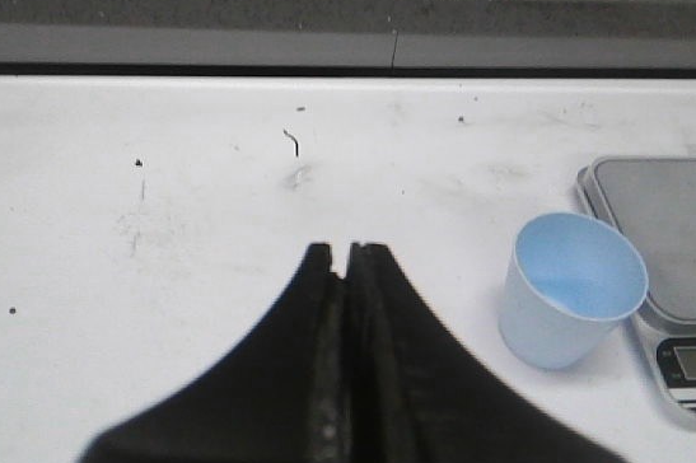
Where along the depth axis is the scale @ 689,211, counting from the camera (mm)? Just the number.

457

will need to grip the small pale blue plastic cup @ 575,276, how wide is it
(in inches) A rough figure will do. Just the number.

4

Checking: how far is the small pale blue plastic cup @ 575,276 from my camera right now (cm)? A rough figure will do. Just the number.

42

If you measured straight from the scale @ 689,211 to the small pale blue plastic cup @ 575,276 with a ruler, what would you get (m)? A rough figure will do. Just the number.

0.11

